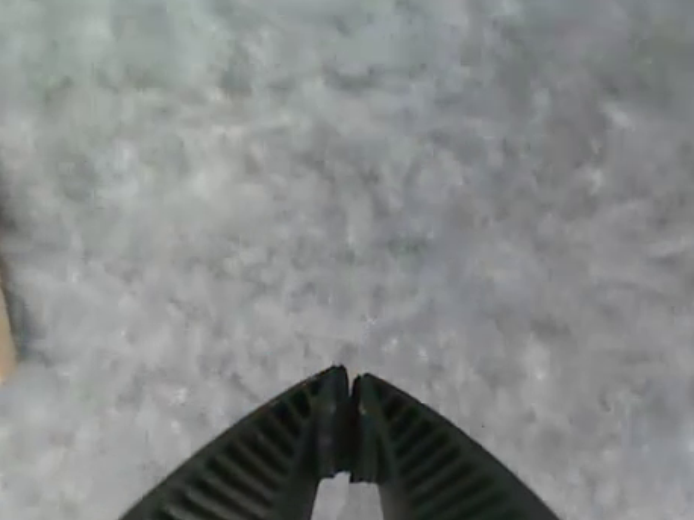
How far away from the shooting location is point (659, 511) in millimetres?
175

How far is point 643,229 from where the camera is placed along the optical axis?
0.150 metres

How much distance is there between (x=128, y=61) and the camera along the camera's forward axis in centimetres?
14.4

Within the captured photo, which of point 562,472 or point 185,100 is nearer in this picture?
point 185,100

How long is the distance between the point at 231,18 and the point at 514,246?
76mm

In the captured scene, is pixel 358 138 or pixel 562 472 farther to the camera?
pixel 562 472

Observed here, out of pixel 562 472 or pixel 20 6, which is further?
pixel 562 472

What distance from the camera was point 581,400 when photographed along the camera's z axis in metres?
0.165

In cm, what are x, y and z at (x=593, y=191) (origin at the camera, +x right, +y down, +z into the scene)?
(5.4, -1.5, 14.7)

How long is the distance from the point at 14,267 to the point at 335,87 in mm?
84

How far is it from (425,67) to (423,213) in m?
0.031

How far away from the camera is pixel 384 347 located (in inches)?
6.41

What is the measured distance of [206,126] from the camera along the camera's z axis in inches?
5.81

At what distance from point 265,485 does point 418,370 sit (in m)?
0.071

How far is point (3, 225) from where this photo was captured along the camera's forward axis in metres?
0.158

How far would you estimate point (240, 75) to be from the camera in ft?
0.471

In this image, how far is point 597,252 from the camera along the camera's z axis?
152 millimetres

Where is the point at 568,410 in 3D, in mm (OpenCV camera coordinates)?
(55, 38, 166)

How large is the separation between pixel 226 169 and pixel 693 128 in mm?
100

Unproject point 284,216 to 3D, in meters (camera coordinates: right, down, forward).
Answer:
(-0.014, -0.010, 0.153)

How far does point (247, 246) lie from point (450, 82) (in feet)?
0.187
